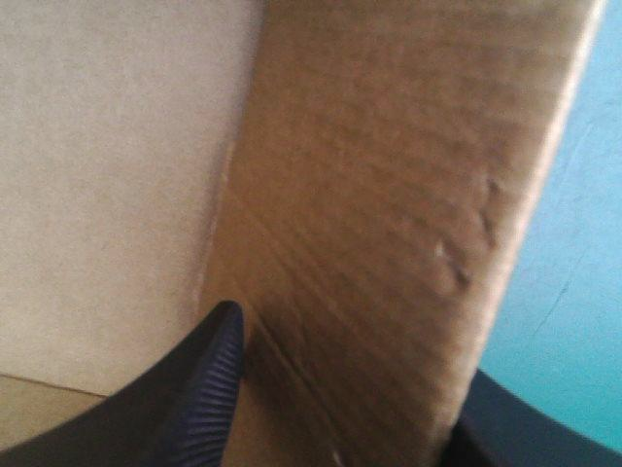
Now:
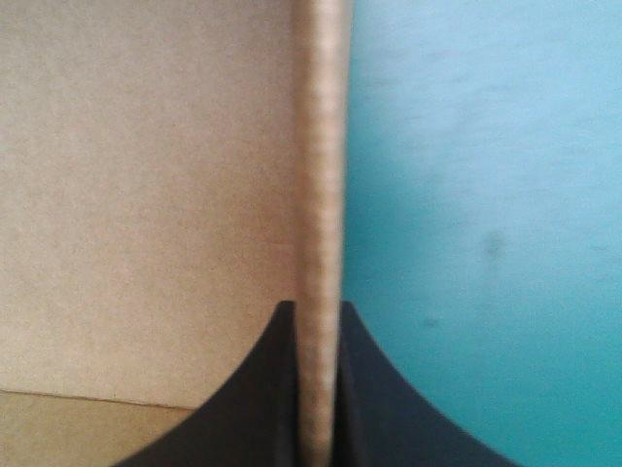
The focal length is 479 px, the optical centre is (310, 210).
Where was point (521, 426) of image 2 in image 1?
out of view
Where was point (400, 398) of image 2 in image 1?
on the gripper
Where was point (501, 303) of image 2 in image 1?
out of view
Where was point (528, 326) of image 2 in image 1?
out of view
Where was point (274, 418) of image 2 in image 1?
on the gripper
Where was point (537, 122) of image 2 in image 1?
out of view
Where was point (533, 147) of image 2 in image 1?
out of view
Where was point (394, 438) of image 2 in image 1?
on the gripper
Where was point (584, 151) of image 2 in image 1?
out of view
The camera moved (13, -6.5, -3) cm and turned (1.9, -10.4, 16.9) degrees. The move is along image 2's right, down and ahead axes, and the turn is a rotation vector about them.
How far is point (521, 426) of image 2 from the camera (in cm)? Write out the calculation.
Match in image 1: out of view, so can't triangulate
Depth ≈ 20.5 cm
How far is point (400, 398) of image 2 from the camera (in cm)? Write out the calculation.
Match in image 1: it moves with the camera, so can't triangulate
Depth ≈ 7.8 cm
